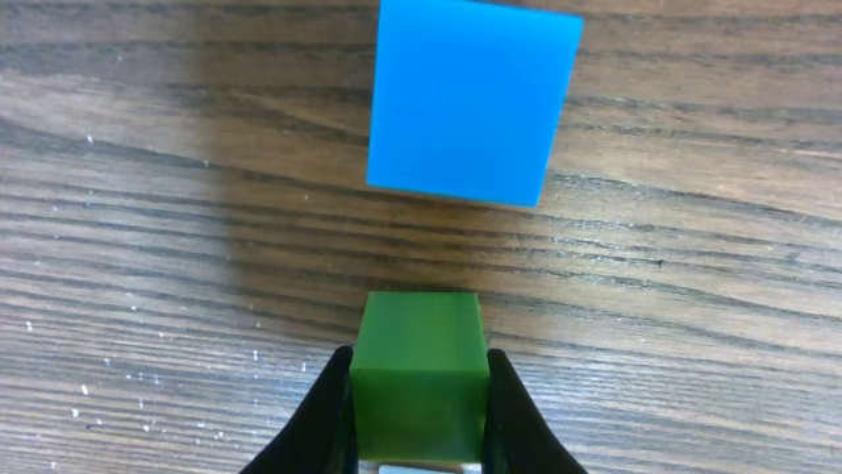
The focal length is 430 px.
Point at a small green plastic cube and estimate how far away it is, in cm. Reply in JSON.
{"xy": [419, 364], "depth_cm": 8.1}
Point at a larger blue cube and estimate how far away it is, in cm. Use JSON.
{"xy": [475, 58], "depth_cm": 5.9}
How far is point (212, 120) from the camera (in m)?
0.089
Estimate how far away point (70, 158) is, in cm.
9.3
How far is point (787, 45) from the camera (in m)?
0.078
